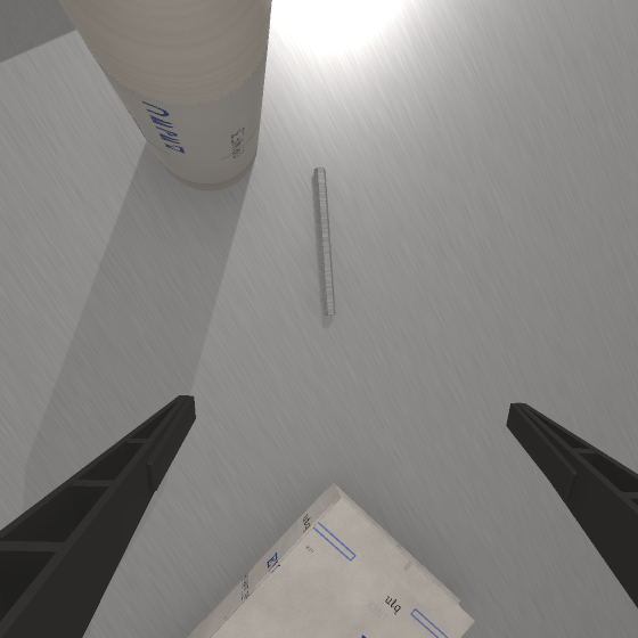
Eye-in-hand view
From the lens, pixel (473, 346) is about 24.9 centimetres away.
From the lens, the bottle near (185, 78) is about 10.2 centimetres away.
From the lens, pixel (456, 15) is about 23.3 centimetres away.
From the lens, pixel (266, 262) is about 22.1 centimetres away.
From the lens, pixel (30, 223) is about 19.8 centimetres away.
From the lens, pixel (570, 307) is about 26.0 centimetres away.
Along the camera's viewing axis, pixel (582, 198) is 25.7 centimetres out.
